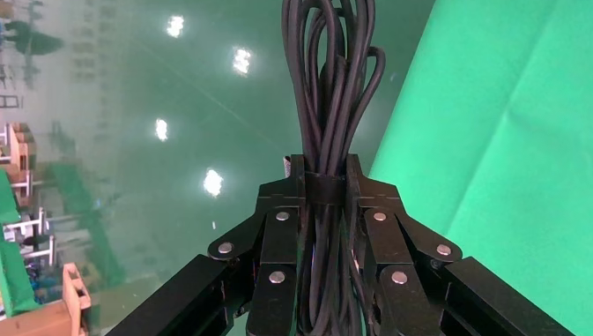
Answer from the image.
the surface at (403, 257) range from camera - 0.10 meters.
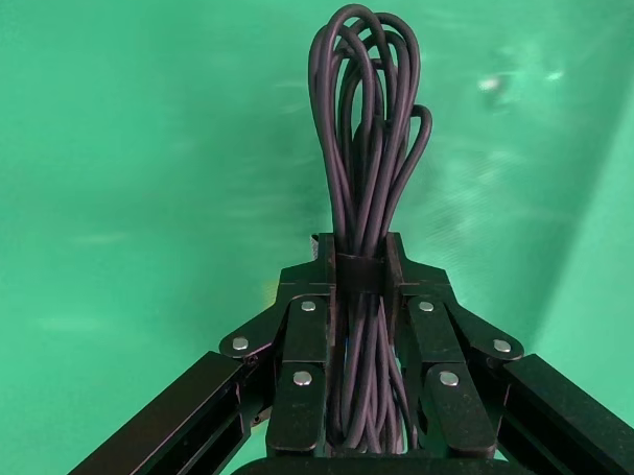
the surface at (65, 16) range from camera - 0.20 meters.
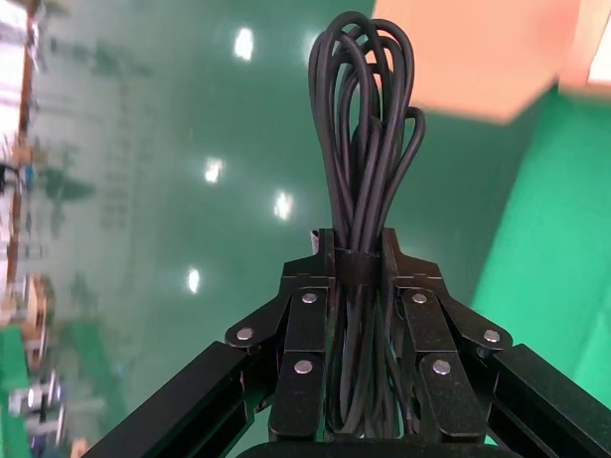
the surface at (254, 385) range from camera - 0.11 meters.
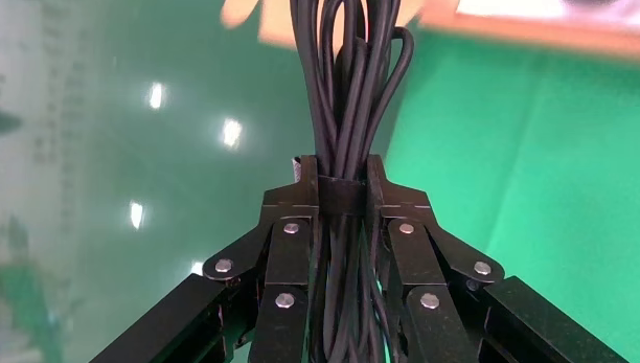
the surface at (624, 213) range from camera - 0.29 meters.
